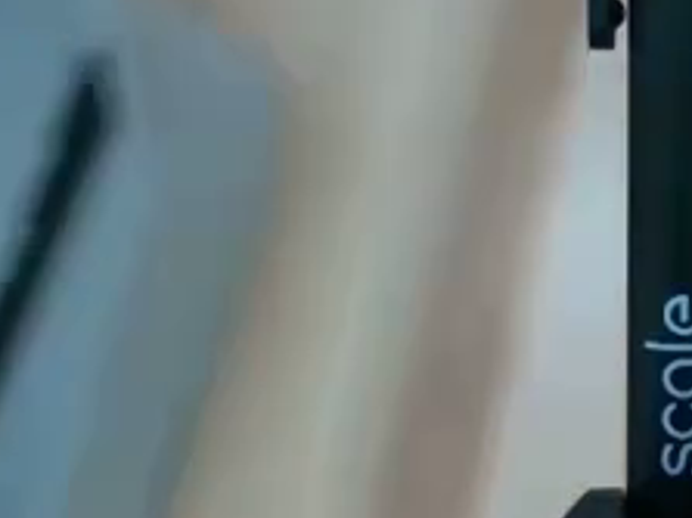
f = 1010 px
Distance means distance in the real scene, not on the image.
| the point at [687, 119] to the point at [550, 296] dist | 7.2 inches. |
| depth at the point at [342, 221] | 11.4 inches. |
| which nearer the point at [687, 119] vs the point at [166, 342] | The point at [687, 119]. |
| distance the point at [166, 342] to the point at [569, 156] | 4.8 inches. |
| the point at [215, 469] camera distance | 12.0 inches. |
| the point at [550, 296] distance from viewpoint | 10.3 inches. |
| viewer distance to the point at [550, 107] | 10.4 inches. |
